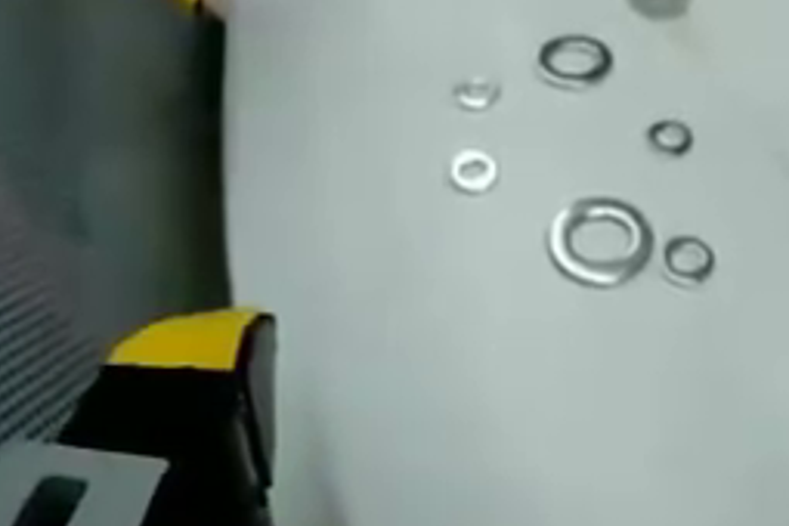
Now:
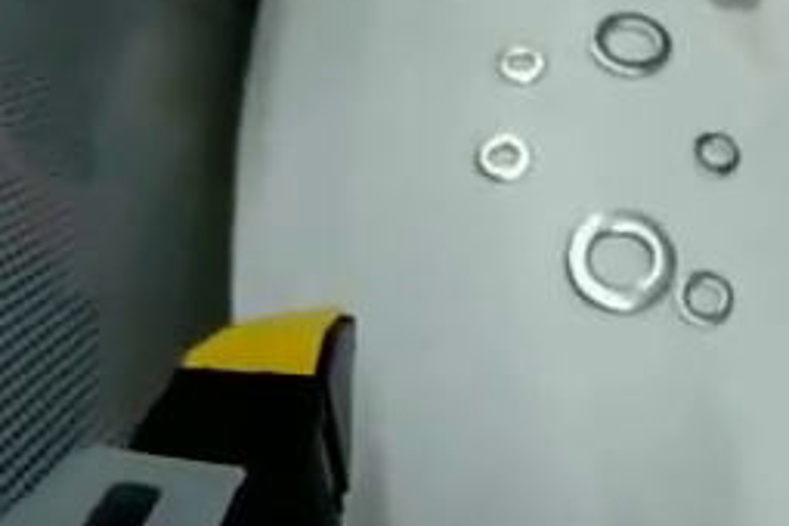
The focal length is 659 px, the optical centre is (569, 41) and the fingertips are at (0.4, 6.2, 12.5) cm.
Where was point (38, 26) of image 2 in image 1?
[21, 88]
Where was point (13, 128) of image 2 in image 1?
[4, 184]
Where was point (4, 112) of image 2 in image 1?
out of view
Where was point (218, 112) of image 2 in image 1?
[195, 175]
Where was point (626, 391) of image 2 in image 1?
[627, 352]
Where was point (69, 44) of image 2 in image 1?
[51, 108]
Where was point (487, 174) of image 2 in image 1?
[460, 188]
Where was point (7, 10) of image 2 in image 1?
out of view
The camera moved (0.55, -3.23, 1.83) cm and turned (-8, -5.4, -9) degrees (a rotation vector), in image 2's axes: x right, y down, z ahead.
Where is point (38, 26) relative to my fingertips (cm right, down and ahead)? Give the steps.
Match in image 1: (21, 88)
Lens distortion: large, but it mostly cancels out here
Without the rotation = (21, 88) rotated by (8, 5.4, 9) degrees = (121, -80)
Disparity in y = -80 - 26 = -106 px
Pixels from centre = -80 - 41 = -121 px
Depth = (focal length × move down - pixels from centre × move ahead) / disparity = (659 × (-3.23) - (-121) × 1.83) / (-106) = (-2128.57 - (-221.43)) / (-106) = -1907.14 / (-106) = 18.0 cm
Right of the camera ≈ -19.1 cm
Down from the camera ≈ -0.5 cm
Offset = (right, down, depth) - fingertips = (-19.1, -0.5, 18.0) - (0.4, 6.2, 12.5) = (-19.5, -6.7, 5.5) cm
Would the fingertips close on that exact spot? no
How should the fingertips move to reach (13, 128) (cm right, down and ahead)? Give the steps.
Match in image 1: (4, 184)
Lens distortion: too large to triangulate
Depth ≈ 15.0 cm
Right of the camera ≈ -17.4 cm
Down from the camera ≈ 2.7 cm
Offset = (right, down, depth) - fingertips = (-17.4, 2.7, 15.0) - (0.4, 6.2, 12.5) = (-17.8, -3.5, 2.5) cm
Would the fingertips close on that exact spot? no
